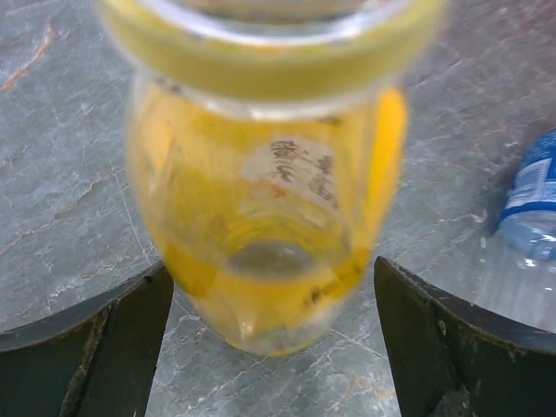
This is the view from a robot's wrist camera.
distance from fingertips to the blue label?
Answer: 170 millimeters
